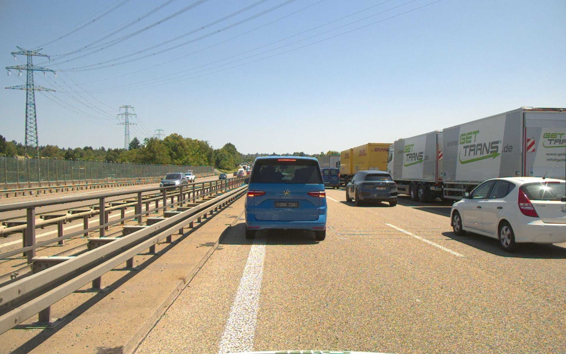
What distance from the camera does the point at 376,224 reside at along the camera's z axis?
576 inches

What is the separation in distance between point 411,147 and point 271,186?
19.7m

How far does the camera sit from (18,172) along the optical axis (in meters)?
44.1

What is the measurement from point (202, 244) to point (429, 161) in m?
17.7

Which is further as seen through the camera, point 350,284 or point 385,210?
point 385,210

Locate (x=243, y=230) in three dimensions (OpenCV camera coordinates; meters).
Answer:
(-1.18, 1.45, 12.79)

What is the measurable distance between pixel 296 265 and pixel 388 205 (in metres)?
16.7

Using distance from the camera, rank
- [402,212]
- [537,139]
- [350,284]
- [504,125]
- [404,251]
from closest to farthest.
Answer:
[350,284] < [404,251] < [537,139] < [504,125] < [402,212]

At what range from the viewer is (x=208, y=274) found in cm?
720

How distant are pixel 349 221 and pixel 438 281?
8.74 meters

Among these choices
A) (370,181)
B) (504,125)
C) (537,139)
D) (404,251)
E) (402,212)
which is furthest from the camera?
(370,181)

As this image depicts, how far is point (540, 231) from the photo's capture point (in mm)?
8971

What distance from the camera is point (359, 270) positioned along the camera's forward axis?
24.9 feet

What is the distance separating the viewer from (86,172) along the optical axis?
60200 mm

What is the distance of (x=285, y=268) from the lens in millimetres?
7803

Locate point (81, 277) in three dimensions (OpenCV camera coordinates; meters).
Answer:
(-1.89, 0.90, 4.35)

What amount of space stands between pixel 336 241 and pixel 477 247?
304 cm

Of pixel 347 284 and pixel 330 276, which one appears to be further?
pixel 330 276

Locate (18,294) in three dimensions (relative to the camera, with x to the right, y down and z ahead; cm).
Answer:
(-183, 78, 323)

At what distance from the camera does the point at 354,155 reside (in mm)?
48491

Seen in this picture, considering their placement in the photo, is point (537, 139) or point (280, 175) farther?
point (537, 139)

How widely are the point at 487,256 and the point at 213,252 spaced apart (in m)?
5.21

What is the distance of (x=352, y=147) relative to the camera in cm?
5092
